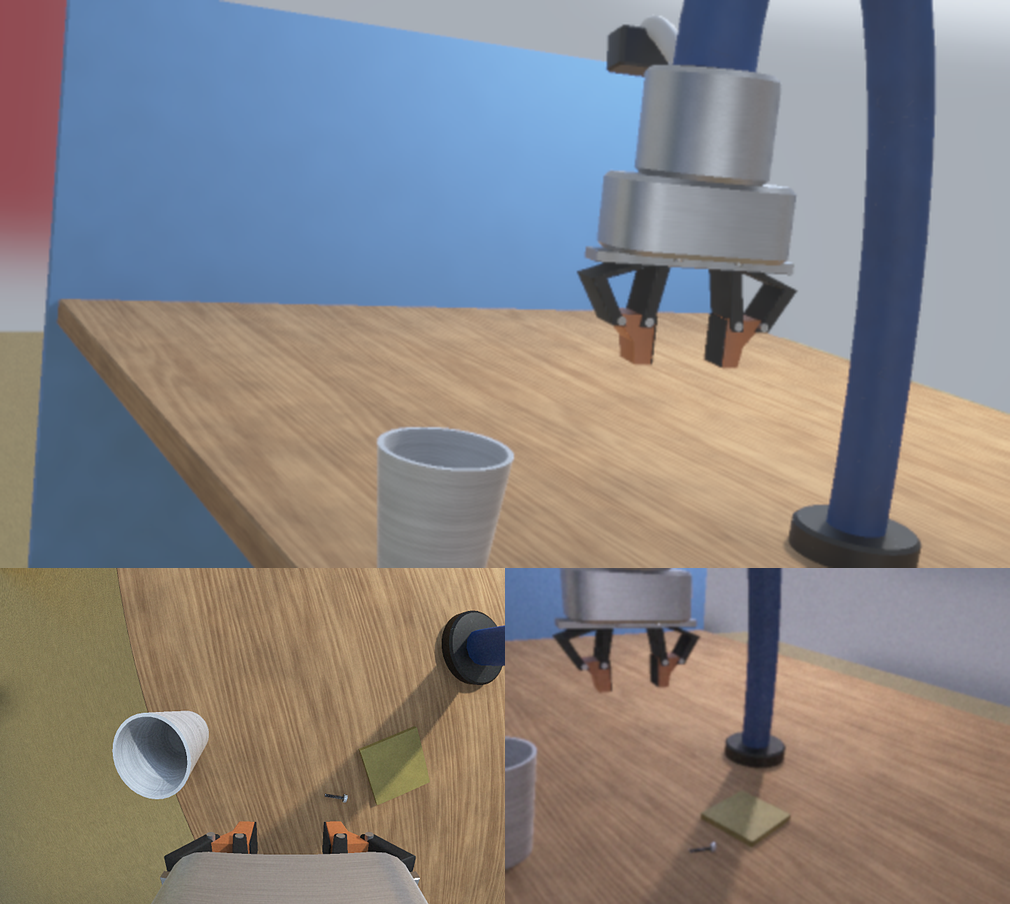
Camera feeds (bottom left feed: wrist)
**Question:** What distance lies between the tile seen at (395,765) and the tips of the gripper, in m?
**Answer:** 0.198 m.

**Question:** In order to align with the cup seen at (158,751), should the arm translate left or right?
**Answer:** Left.

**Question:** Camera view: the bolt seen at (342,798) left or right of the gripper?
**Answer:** Right.

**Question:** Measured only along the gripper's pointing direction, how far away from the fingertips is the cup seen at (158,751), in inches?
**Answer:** 4.9 in.

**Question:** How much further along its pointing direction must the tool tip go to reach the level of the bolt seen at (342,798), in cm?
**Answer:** 15.8 cm.

